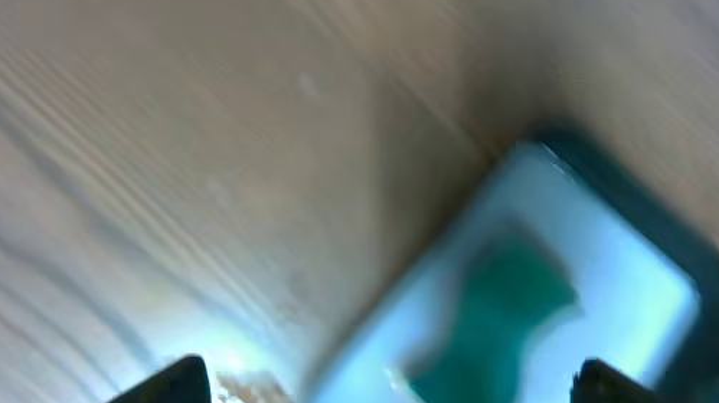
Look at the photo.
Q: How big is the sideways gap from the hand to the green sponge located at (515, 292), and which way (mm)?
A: Maybe 75 mm to the right.
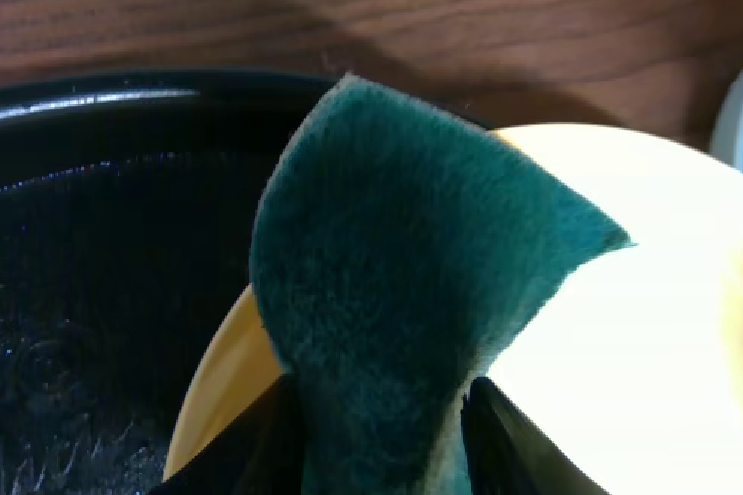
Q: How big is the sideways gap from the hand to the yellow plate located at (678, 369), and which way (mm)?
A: Maybe 91 mm to the right.
